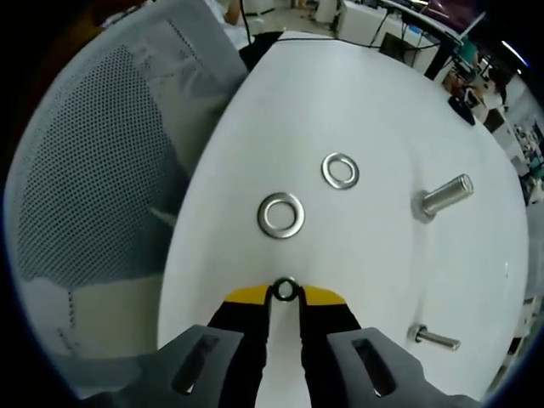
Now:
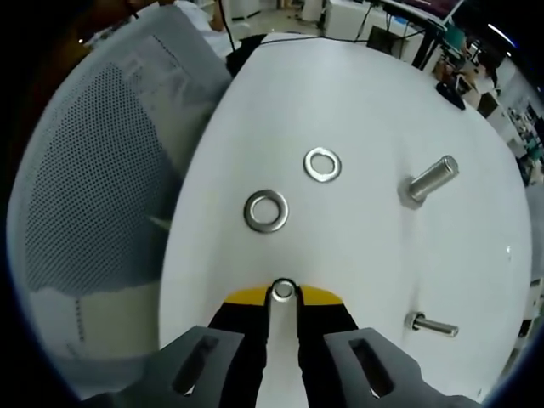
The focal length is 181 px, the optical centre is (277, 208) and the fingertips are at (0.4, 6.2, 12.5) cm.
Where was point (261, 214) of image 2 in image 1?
[275, 218]
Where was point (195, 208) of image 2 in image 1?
[203, 206]
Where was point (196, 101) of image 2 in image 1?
[207, 94]
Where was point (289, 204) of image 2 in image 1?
[305, 210]
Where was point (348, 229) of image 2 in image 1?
[361, 239]
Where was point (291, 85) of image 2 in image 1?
[308, 86]
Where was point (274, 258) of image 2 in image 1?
[283, 261]
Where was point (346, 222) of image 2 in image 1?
[360, 231]
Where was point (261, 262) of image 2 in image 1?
[268, 264]
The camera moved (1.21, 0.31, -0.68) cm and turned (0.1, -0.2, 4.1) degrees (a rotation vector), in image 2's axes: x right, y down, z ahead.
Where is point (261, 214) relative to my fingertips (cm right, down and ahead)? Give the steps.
Same point in image 1: (275, 218)
Lens distortion: too large to triangulate
Depth by eye ≈ 14.3 cm
Right of the camera = (x - centre x) × depth / focal length = (261 - 277) × 14.3 / 181 = -1.3 cm
Down from the camera = (y - centre y) × depth / focal length = (214 - 208) × 14.3 / 181 = 0.5 cm
Offset = (right, down, depth) - fingertips = (-1.3, 0.5, 14.3) - (0.4, 6.2, 12.5) = (-1.7, -5.7, 1.8) cm
Between the fingers? no
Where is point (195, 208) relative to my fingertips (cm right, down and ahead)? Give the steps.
Same point in image 1: (203, 206)
Lens distortion: small
Corrected for the turn = (203, 206) rotated by (-0.1, 0.2, -4.1) degrees = (204, 212)
Shift in x = 204 - 195 = 9 px, too small to triangulate
Depth by eye ≈ 14.6 cm
Right of the camera ≈ -7.2 cm
Down from the camera ≈ 0.1 cm
Offset = (right, down, depth) - fingertips = (-7.2, 0.1, 14.6) - (0.4, 6.2, 12.5) = (-7.6, -6.1, 2.1) cm
Between the fingers? no
